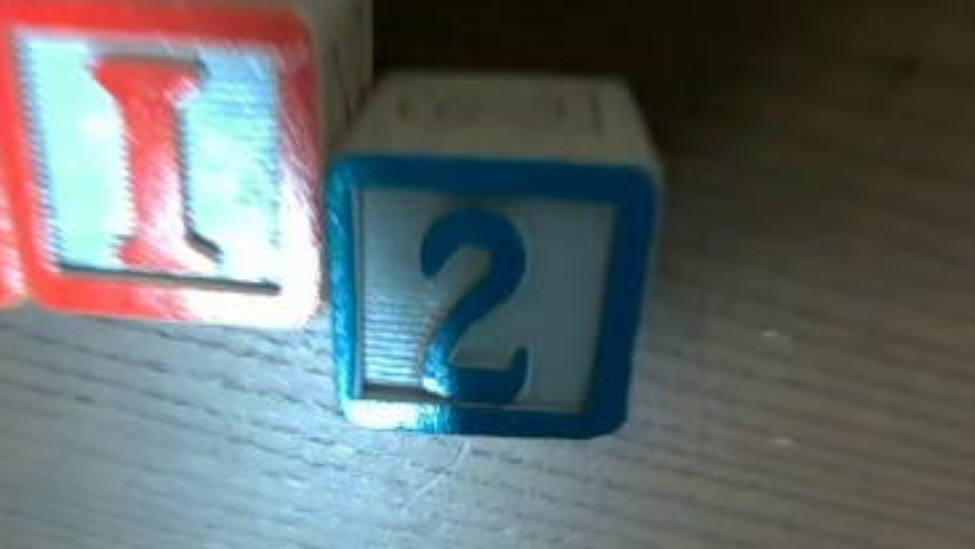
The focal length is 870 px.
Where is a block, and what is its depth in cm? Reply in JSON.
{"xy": [496, 166], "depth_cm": 7.4}
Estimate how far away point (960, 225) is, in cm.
10.5
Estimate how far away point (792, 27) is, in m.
0.09
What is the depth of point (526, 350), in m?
0.08
